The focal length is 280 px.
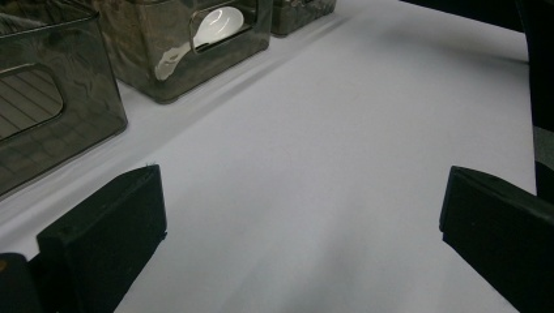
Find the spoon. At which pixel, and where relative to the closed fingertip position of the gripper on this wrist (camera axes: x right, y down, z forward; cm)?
(216, 26), offset (-6.8, -13.2, 16.0)

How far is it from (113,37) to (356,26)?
30.5 centimetres

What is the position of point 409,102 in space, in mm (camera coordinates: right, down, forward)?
(127, -51, 267)

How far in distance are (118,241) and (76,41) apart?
0.438ft

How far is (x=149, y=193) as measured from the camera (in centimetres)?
7.5

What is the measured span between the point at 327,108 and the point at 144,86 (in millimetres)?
150

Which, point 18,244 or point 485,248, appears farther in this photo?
point 18,244

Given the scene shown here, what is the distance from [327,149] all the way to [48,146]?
0.571 feet

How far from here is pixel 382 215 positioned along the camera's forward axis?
6.78 inches

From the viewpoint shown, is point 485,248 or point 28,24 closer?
point 485,248

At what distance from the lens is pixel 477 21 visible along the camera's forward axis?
465 millimetres

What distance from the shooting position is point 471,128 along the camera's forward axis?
24.7 cm

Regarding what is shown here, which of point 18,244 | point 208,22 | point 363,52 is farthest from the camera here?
point 363,52

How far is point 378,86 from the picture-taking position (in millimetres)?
280

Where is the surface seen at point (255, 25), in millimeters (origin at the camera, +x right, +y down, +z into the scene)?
(-19, -126, 272)

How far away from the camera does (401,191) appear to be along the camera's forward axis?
188 mm

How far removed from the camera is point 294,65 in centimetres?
29.1

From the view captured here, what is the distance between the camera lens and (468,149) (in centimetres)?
22.6
